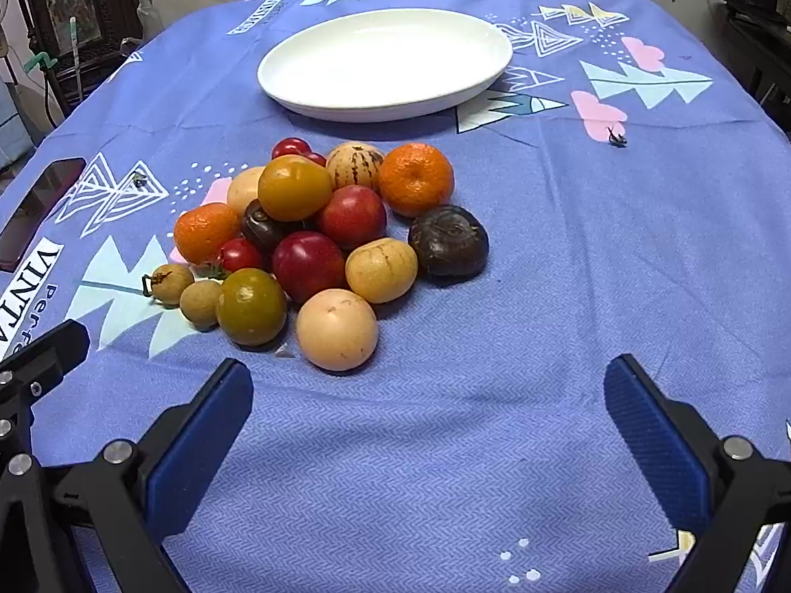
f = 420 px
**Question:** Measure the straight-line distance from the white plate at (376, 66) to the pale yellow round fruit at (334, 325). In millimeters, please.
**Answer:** They're about 325 millimeters apart.

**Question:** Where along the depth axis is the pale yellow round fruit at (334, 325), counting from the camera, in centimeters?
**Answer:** Around 19.1 centimeters.

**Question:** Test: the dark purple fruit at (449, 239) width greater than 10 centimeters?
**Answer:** no

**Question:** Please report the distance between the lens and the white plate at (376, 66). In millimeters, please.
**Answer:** Close to 423 millimeters.

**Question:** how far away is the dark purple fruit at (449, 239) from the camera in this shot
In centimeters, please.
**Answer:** Depth: 23.1 centimeters.

